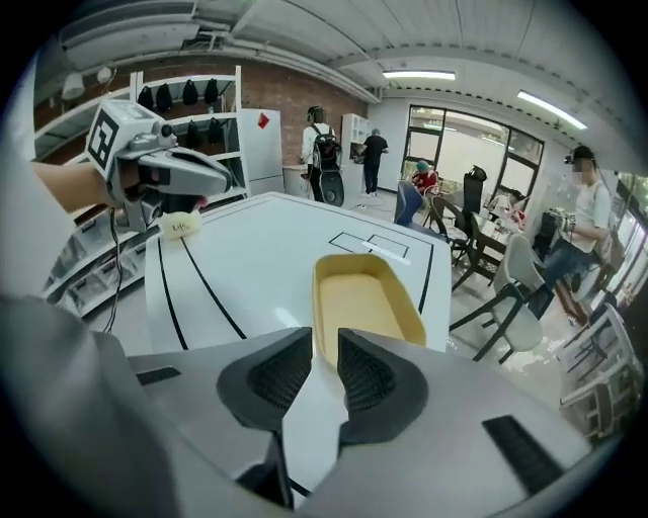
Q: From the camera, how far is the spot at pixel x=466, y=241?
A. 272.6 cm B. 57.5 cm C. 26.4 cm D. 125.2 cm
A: D
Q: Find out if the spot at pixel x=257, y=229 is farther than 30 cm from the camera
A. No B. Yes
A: B
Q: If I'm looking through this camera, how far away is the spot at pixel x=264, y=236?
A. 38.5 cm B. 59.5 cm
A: A
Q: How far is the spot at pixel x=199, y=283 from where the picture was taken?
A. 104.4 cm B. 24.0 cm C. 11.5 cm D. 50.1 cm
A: B
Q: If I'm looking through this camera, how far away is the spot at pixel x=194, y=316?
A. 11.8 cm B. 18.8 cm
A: B
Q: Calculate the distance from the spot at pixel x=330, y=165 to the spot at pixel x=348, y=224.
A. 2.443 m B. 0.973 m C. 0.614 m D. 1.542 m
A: D
